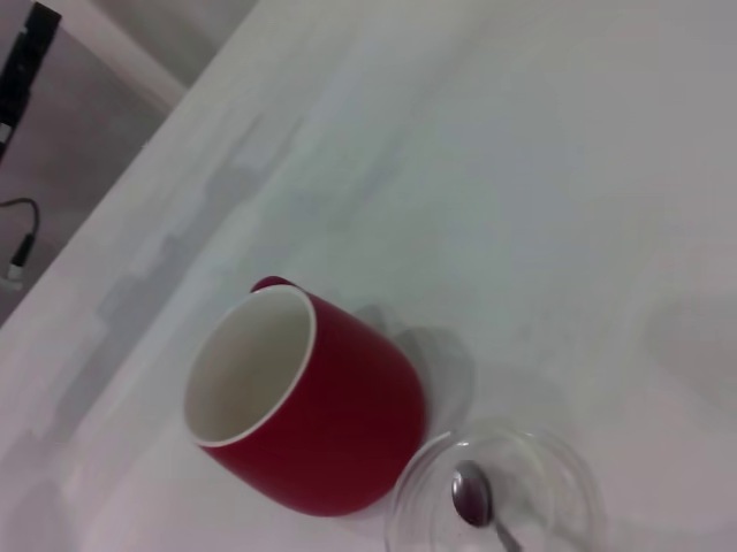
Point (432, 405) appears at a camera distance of 12.9 in.
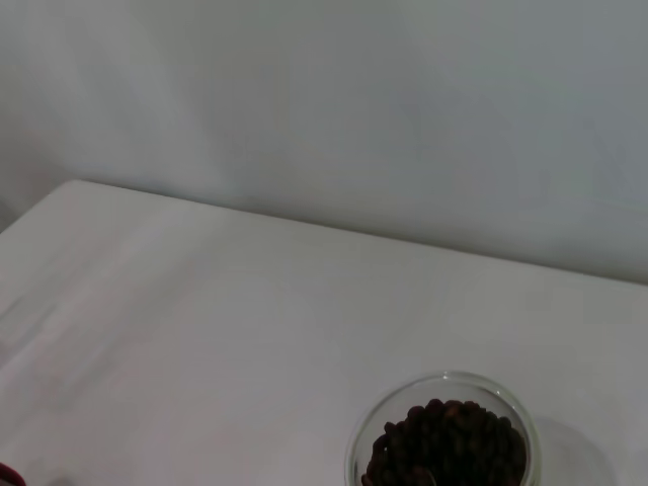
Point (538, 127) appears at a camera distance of 14.6 in.
